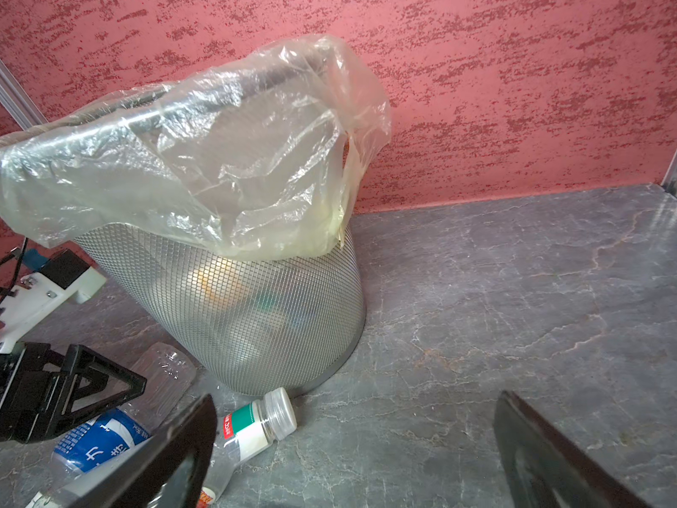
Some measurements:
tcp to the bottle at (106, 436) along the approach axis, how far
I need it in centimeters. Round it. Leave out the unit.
11
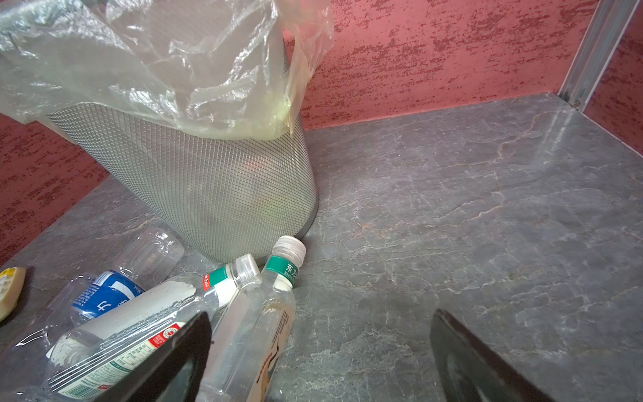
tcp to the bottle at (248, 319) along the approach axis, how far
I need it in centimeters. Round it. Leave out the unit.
12
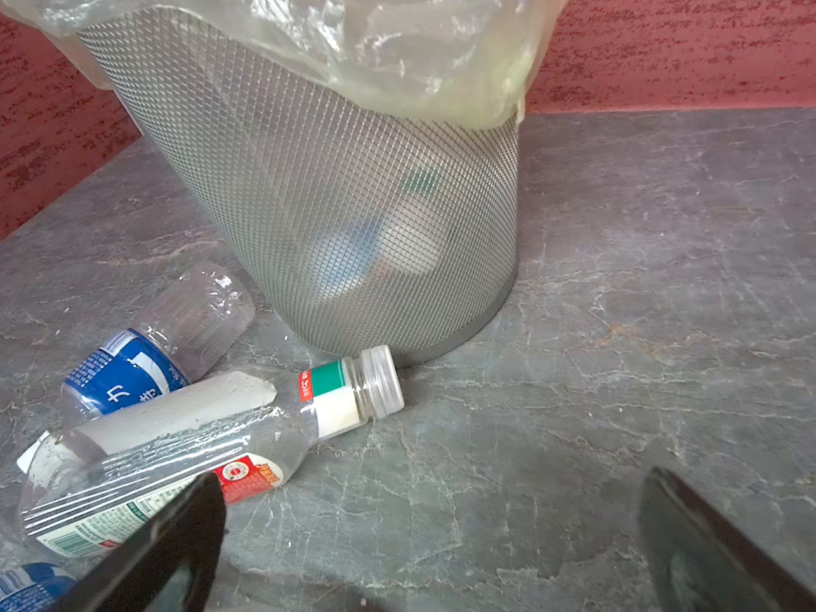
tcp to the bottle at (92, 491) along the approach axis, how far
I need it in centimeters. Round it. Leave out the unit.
9
